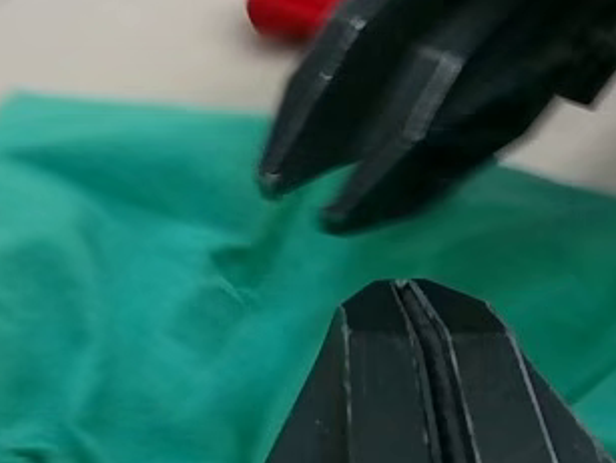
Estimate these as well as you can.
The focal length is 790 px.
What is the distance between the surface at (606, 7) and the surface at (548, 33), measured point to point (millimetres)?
About 12 mm apart.

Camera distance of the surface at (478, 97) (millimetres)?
It's about 129 mm away.

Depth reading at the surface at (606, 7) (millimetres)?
The depth is 140 mm.

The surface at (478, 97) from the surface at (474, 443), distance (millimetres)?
Around 77 mm, point to point.

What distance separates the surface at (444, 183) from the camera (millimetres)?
It's about 136 mm away.

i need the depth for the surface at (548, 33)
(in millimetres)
The camera is 138 mm from the surface at (548, 33).

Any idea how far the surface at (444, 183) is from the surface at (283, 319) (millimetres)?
Estimated: 39 mm.

